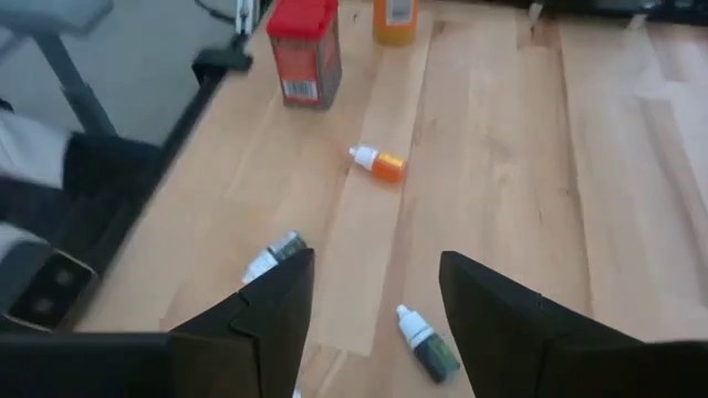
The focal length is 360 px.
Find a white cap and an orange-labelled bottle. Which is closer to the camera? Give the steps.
White cap: pixel (416, 330), depth ~ 21.7 cm
Orange-labelled bottle: pixel (382, 164), depth ~ 28.3 cm
Comparison: 21.7 < 28.3
Closer: white cap
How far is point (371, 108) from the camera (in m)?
0.336
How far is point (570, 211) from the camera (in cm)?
27.4
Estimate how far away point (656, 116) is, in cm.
32.4
